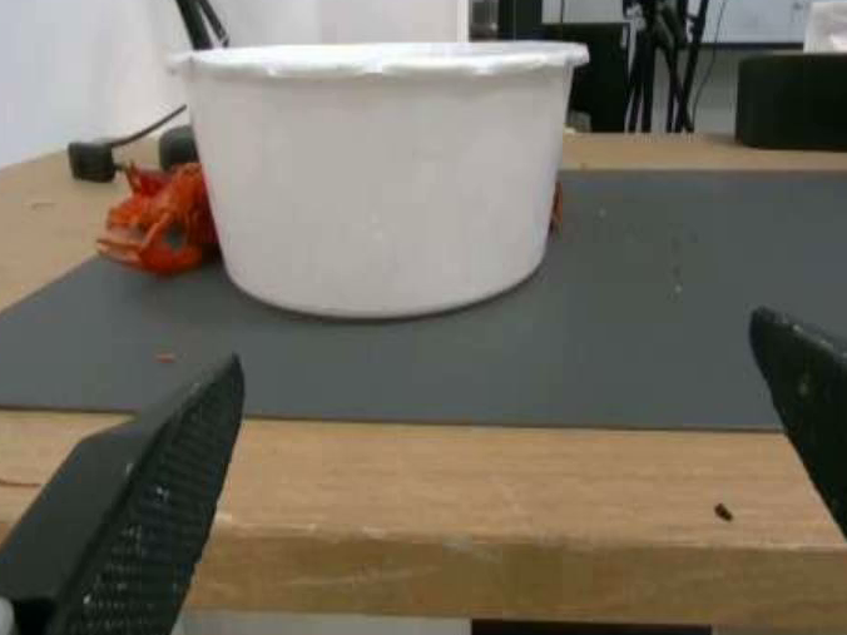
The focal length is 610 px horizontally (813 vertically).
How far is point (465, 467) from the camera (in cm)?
19.7
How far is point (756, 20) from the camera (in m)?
2.412
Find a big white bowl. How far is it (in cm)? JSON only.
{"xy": [380, 174], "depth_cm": 26.0}
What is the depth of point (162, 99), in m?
0.800
